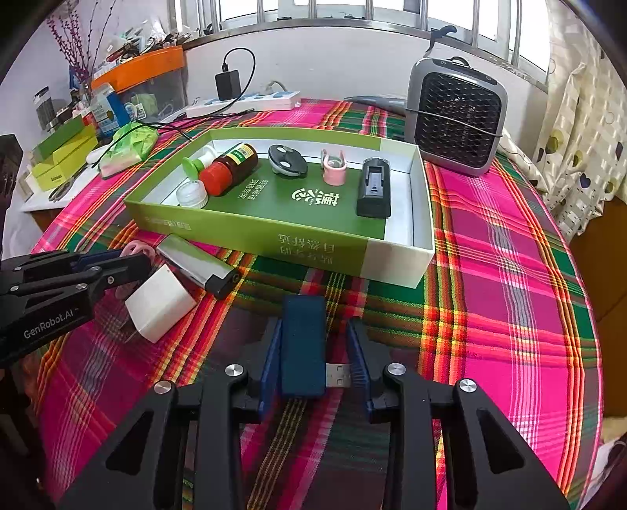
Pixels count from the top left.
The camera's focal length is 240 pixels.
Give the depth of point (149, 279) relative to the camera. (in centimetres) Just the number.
12.7

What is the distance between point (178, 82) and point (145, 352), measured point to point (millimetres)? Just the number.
749

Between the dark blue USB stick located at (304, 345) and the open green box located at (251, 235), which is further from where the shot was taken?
open green box

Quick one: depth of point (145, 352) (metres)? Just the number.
0.115

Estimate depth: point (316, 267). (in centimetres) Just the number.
15.2

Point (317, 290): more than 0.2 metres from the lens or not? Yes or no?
No

